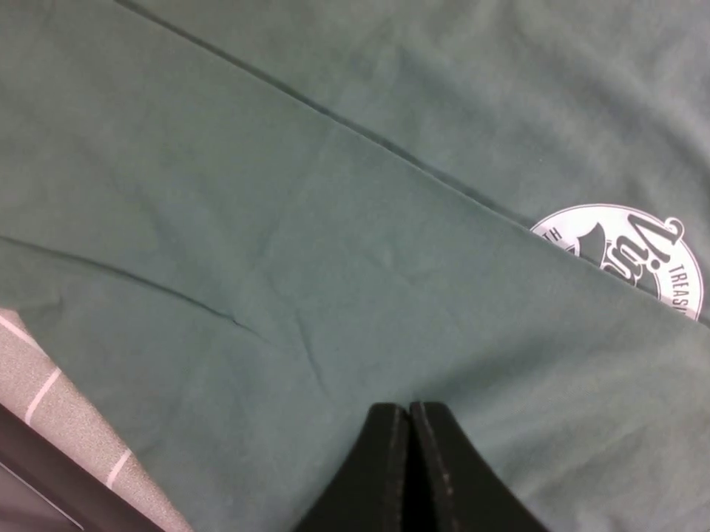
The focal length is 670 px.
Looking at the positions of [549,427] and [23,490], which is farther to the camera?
[23,490]

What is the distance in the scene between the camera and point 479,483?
0.281ft

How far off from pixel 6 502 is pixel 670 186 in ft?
1.11

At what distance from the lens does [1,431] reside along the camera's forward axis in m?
0.33

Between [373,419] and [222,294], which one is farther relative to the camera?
[222,294]

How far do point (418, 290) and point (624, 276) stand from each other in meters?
0.09

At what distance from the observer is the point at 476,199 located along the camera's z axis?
29.2cm

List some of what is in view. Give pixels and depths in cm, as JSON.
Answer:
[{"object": "logo", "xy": [626, 251], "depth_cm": 28.3}]

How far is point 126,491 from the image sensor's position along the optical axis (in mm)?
303

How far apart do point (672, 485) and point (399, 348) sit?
0.13m

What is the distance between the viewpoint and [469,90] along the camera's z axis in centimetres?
29.9

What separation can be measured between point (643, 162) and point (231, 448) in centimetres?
22.0

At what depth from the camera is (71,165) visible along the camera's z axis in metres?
0.32

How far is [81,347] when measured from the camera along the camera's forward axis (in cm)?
31.1

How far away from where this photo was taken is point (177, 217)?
309 mm

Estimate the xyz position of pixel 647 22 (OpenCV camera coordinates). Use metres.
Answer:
(0.129, -0.107, 0.294)

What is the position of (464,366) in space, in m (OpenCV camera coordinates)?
(0.047, 0.043, 0.286)

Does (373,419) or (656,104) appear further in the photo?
(656,104)
